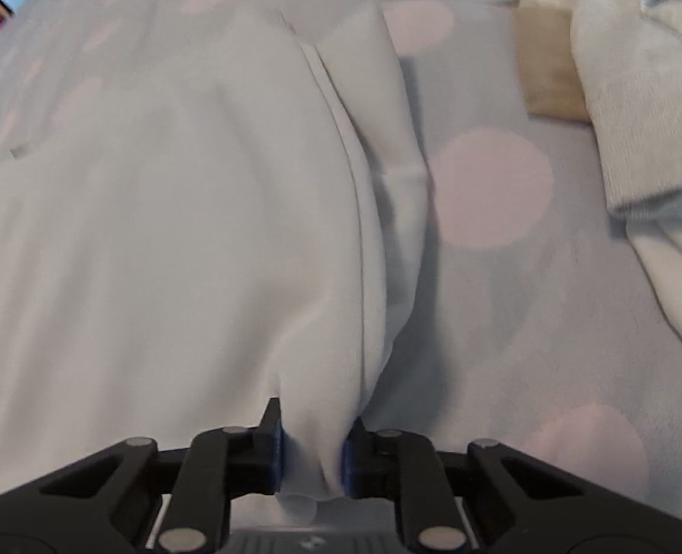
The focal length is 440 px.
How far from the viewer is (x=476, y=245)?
19.6 centimetres

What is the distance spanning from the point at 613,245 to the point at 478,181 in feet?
0.241

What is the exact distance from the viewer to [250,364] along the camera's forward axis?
0.162 m

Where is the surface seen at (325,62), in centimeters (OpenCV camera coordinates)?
(-0.7, -11.1, 21.0)

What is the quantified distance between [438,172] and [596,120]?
8.6 cm

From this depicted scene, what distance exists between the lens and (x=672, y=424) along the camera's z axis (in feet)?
0.453

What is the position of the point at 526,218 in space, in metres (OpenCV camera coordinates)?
(0.087, -0.028, 0.194)

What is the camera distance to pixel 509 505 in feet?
0.201

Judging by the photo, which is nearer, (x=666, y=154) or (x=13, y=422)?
(x=666, y=154)

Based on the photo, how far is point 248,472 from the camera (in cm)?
8.7

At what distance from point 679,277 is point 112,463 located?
0.215 metres

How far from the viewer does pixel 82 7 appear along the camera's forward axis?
56.4 centimetres

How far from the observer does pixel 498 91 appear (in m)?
0.230

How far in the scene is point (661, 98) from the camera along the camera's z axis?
14.4 centimetres

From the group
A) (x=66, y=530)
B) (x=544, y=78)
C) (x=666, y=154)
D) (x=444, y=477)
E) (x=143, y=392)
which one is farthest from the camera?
(x=544, y=78)

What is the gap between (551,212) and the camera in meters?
0.191

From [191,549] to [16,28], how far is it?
1.248m

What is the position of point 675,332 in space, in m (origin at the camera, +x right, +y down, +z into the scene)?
(0.148, 0.021, 0.152)

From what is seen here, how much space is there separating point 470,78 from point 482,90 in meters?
0.014

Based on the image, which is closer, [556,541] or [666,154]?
[556,541]

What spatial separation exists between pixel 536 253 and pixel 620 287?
0.042 meters

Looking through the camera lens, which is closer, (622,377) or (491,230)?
(622,377)

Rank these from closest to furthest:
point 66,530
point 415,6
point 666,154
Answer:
point 66,530 < point 666,154 < point 415,6
